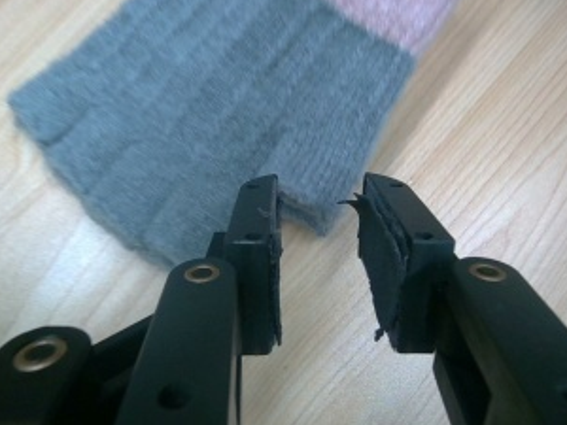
**Question:** Give the 3D distance separating the glove at column 214, row 104 and the surface at column 388, row 301. Measure in centimetres.
**Answer:** Around 9.1 cm.

**Question:** Less than 7.7 cm between the lens and the glove at column 214, row 104? Yes or no?
**Answer:** No.

**Question:** Find the distance between the surface at column 361, row 401 and the camera. Measure in centimetres.
**Answer:** Around 13.5 cm.

**Question:** Tell me how far into the scene the surface at column 237, row 14 sits, measured from the camera. Measure in centimetres.
**Answer:** Around 14.6 cm.

**Question:** What's the distance from my viewpoint to the surface at column 89, row 244, in centimetres?
**Answer:** Around 14.6 cm.

